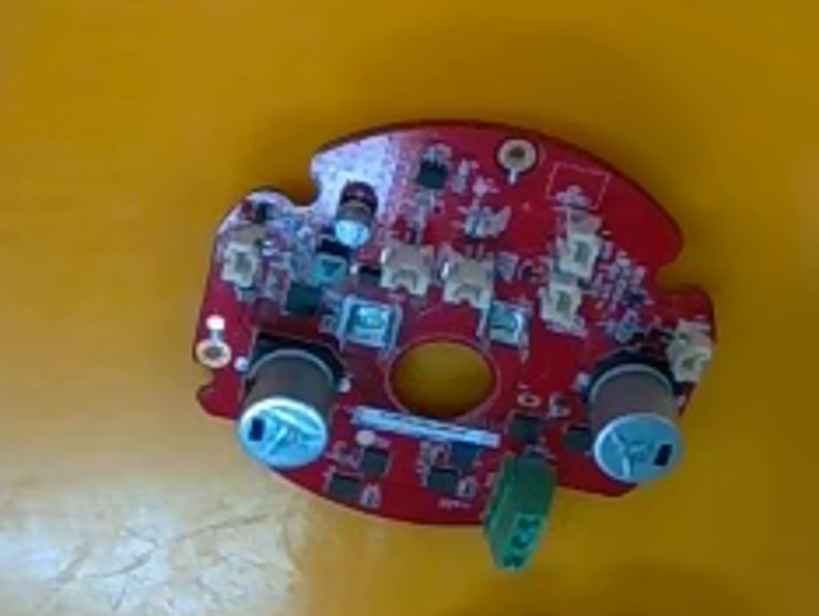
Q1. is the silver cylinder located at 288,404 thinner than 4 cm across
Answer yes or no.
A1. Yes.

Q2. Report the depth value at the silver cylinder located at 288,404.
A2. 24 cm.

